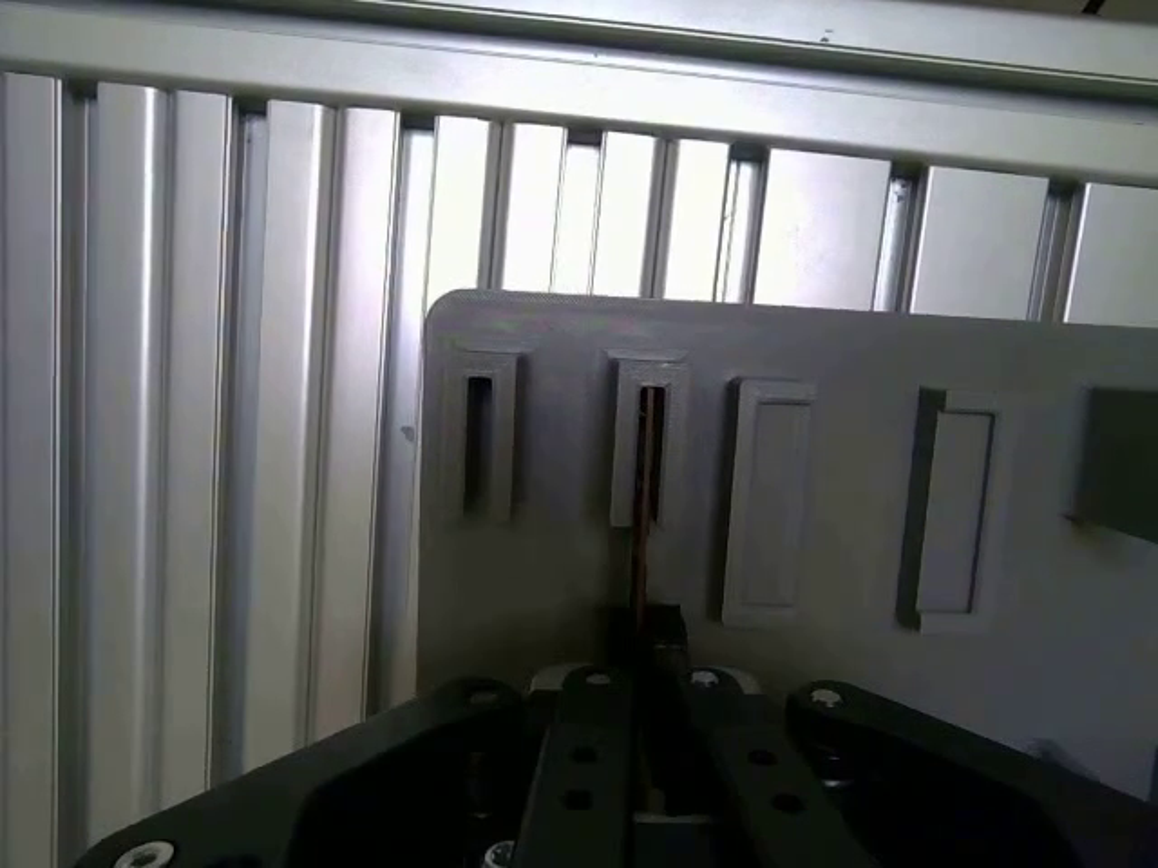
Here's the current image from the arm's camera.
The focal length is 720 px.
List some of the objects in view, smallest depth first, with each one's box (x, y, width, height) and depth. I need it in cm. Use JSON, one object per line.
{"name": "gray rectangular block", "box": [722, 380, 92, 247], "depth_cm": 16.5}
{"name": "gray slotted plastic board", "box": [418, 291, 740, 503], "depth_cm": 17.3}

